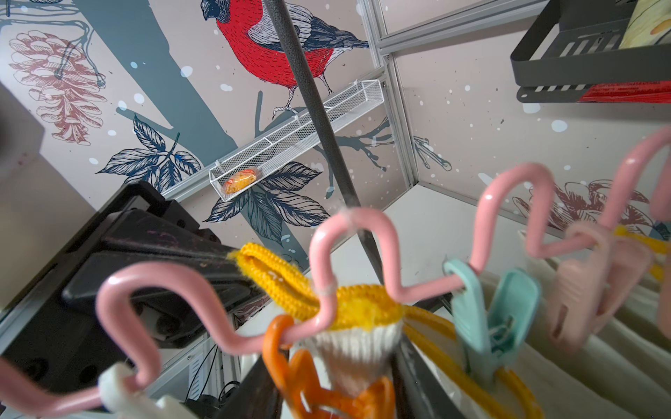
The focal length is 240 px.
The distance from the camera to the orange peg at [305, 381] is 7 cm.
Out of the surface at [440, 197] and the surface at [425, 21], the one further from the camera is the surface at [440, 197].
The estimated depth of the surface at [338, 295] from the camera is 8 cm.
Taking depth into account, the orange peg at [305, 381] and the surface at [338, 295] are 3 cm apart.
The estimated depth of the surface at [345, 109] from the camera is 59 cm.
In camera coordinates, the surface at [582, 128] has a depth of 42 cm.
